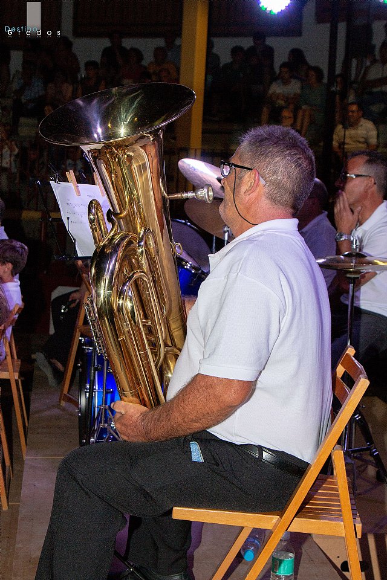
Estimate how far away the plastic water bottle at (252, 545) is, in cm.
251.8
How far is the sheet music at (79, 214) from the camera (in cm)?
276.8
